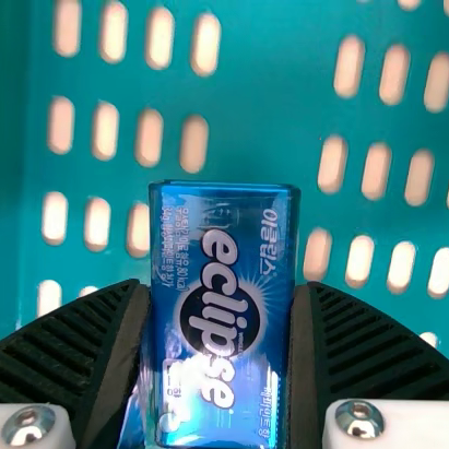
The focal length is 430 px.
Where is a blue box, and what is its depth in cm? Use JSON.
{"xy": [223, 237], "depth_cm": 10.8}
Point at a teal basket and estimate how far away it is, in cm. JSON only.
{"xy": [432, 125], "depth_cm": 17.0}
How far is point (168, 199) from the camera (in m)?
0.11
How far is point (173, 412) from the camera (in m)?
0.12
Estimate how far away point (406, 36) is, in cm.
16.4
